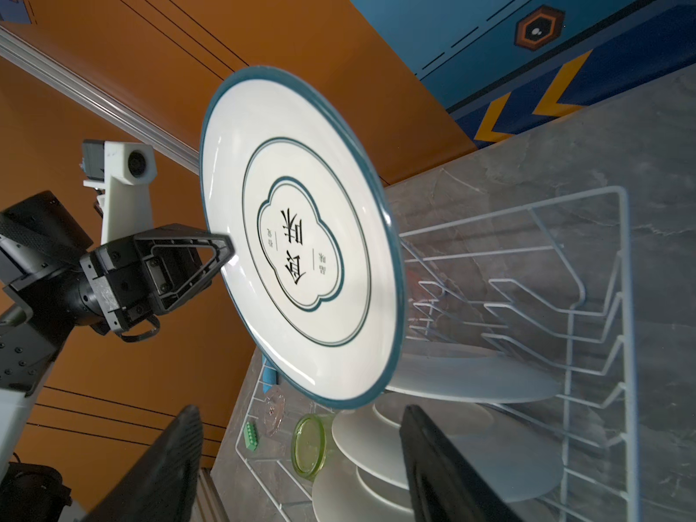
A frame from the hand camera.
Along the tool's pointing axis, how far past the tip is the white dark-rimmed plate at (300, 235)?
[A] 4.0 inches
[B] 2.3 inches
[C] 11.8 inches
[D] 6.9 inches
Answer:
[A] 4.0 inches
